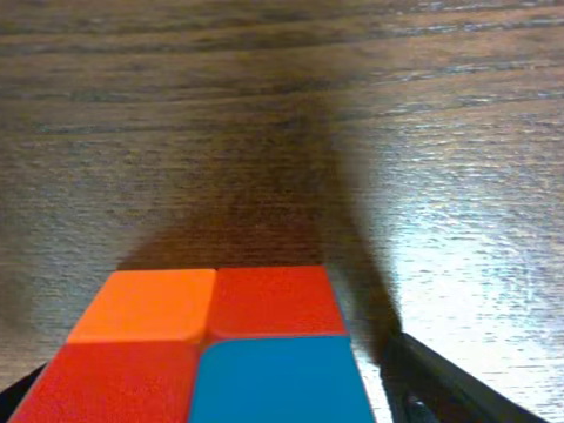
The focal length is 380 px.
The z-distance from the camera to point (152, 369) is 57 millimetres.
From where the picture was taken, point (74, 221) is about 82 millimetres away.
Looking through the camera, point (94, 330) is about 66 millimetres away.
The Euclidean distance from point (74, 221) to point (116, 45) measures 39 millimetres.
Measured from the camera, the farther of point (116, 45) and point (475, 266) is point (475, 266).
The distance of point (94, 330) from point (32, 183) is about 36 millimetres.
